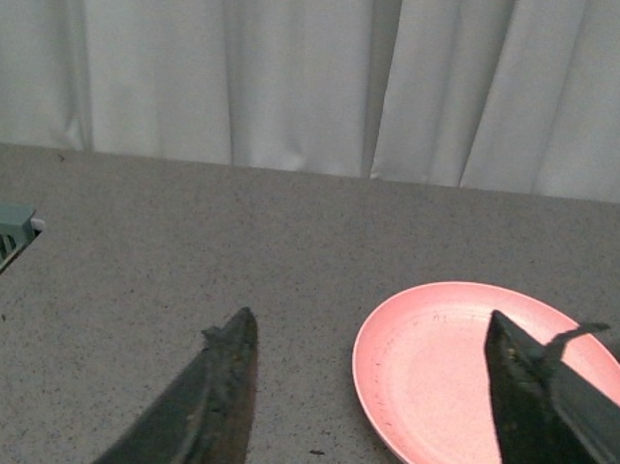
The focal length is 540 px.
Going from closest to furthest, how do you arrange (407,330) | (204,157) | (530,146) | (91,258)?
(407,330)
(91,258)
(530,146)
(204,157)

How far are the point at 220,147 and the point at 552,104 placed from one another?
0.453 metres

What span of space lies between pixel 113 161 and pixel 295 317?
415mm

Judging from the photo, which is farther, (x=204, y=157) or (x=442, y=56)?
(x=204, y=157)

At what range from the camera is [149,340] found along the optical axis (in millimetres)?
489

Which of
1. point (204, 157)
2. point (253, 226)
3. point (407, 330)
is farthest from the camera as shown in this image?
point (204, 157)

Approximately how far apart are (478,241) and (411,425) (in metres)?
0.298

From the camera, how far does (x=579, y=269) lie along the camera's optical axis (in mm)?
611

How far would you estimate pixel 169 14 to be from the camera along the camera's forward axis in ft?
2.226

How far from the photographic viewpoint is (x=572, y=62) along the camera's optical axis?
2.154 feet

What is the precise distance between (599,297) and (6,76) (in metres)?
0.814

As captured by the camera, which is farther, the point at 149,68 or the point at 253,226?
the point at 149,68

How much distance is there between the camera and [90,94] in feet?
2.490

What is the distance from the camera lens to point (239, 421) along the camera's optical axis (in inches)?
3.44

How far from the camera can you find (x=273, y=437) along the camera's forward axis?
41.1cm

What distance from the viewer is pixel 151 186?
722 millimetres

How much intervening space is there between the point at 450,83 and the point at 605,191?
10.86 inches

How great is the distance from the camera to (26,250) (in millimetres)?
596

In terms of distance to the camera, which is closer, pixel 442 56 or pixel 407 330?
pixel 407 330

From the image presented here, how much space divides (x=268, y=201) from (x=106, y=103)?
0.281 metres

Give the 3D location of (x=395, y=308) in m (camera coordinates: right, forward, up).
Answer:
(0.081, 0.502, -0.072)

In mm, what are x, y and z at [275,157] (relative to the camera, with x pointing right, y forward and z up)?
(-50, 778, 109)

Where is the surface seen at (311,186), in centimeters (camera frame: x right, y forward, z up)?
(0.2, 74.1, 6.3)
